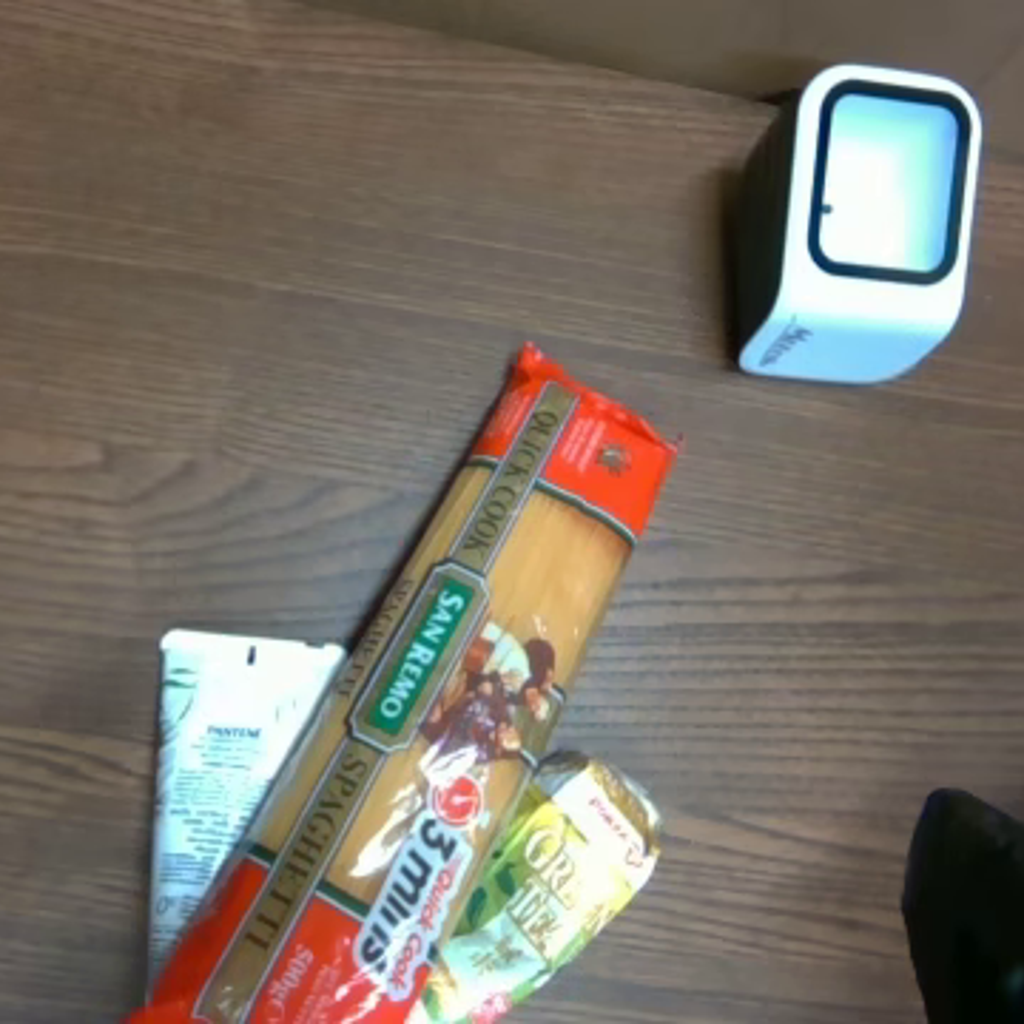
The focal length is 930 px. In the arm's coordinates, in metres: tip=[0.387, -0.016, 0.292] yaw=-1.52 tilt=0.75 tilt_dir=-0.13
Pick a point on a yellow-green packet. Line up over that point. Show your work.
Yellow-green packet: pixel (570, 863)
Going straight down, the gripper lands at: (294, 795)
Error right in the image ≈ 0.103 m
Error up in the image ≈ -0.024 m
Image right, in the arm's axes = (cos(yaw), sin(yaw)) = (cos(-1.52), sin(-1.52)) = (0.051, -0.999)
Image up, in the arm's axes = (-sin(yaw), cos(yaw)) = (0.999, 0.051)
Move = error right × image right + error up × image up = 0.103 × (0.051, -0.999) + (-0.024) × (0.999, 0.051) = (-0.019, -0.104) m
New position = tip + move = (0.387, -0.016) + (-0.019, -0.104) = (0.368, -0.120) m
Length of the move = √((-0.019)² + (-0.104)²) = 0.106 m
Already lined up (within 0.02 m)? 0.106 ≥ 0.02, so no
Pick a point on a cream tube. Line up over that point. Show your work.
Cream tube: pixel (243, 681)
Going straight down, the gripper lands at: (294, 795)
Error right in the image ≈ -0.020 m
Error up in the image ≈ 0.043 m
Image right, in the arm's axes = (cos(yaw), sin(yaw)) = (cos(-1.52), sin(-1.52)) = (0.051, -0.999)
Image up, in the arm's axes = (-sin(yaw), cos(yaw)) = (0.999, 0.051)
Move = error right × image right + error up × image up = -0.020 × (0.051, -0.999) + 0.043 × (0.999, 0.051) = (0.042, 0.022) m
New position = tip + move = (0.387, -0.016) + (0.042, 0.022) = (0.429, 0.006) m
Length of the move = √(0.042² + 0.022²) = 0.047 m
Already lined up (within 0.02 m)? 0.047 ≥ 0.02, so no
